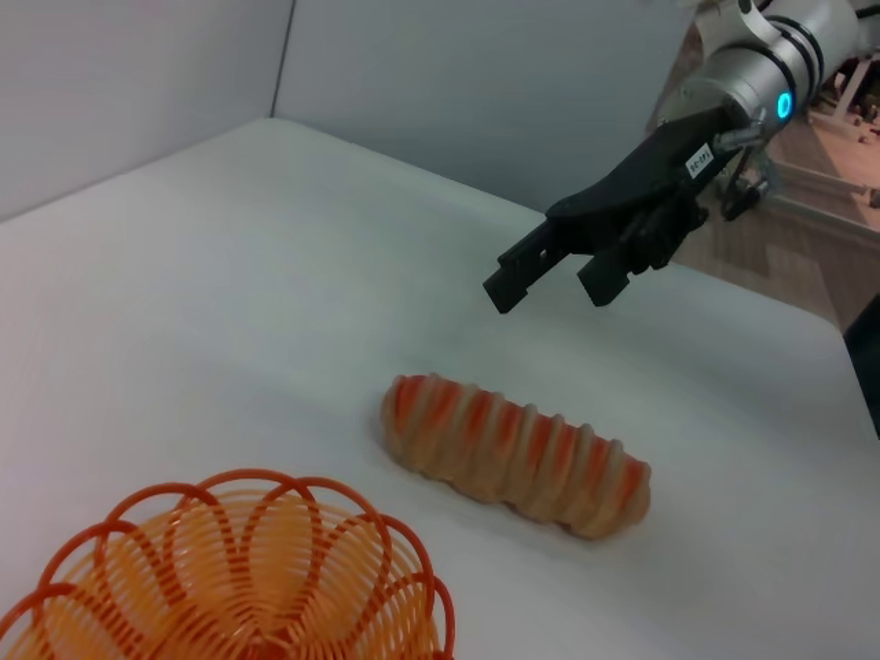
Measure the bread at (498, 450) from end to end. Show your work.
True span ≈ 13.7 cm
Opposite edges: (381, 409), (648, 504)
Span in pixels = √((648 - 381)² + (504 - 409)²) = 283 px
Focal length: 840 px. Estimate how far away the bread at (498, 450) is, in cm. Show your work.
Depth = focal length × true span / span in pixels = 840 × 13.7 / 283 = 40.7 cm
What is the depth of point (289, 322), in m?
0.502
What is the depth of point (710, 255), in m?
3.036
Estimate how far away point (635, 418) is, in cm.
51.9
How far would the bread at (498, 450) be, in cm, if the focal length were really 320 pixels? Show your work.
Depth = focal length × true span / span in pixels = 320 × 13.7 / 283 = 15.5 cm
